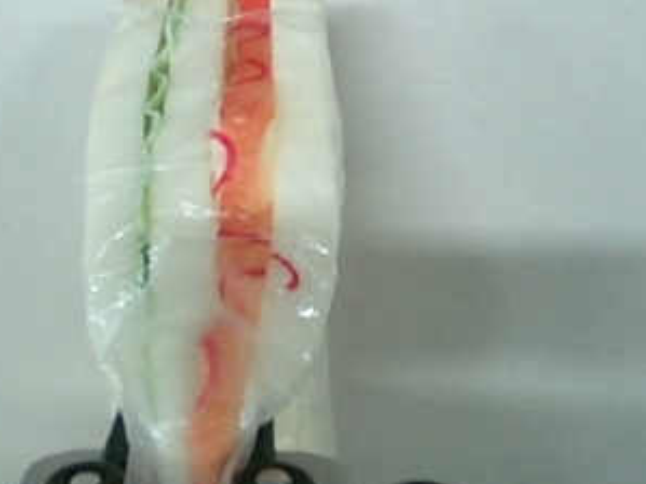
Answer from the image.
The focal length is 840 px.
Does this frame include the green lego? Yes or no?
No.
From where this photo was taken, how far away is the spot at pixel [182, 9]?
16.2 cm.
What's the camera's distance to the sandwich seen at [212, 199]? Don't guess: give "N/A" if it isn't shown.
14.2 cm.
